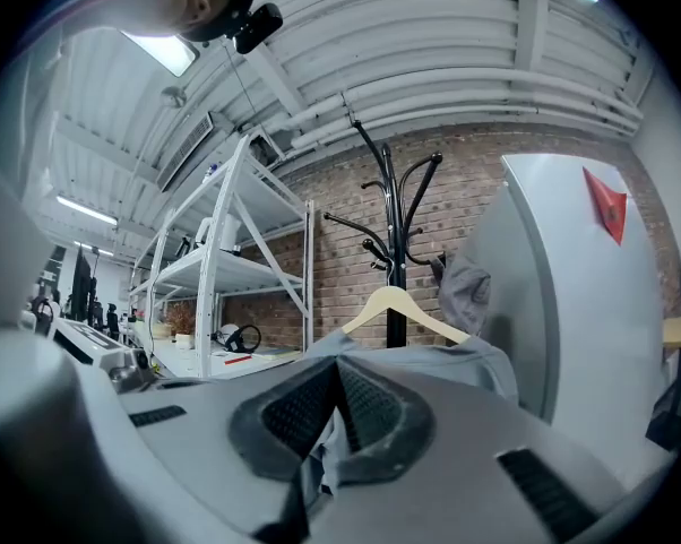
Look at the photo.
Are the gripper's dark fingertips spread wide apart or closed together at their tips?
Closed together at the tips
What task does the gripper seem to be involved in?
Handling a garment on a hanger
Tell me the distance from the viewpoint to the rack near (393, 213).
43.6 centimeters
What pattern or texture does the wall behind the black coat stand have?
Exposed brickwork
Looking at this photo, what's the depth of point (319, 309)?
103.9 centimeters
How long would a straight line from point (319, 309) to the rack near (393, 213) be?
76.7 centimeters
How far does point (264, 214) lie from the point of view of this shot?
104.2 centimeters
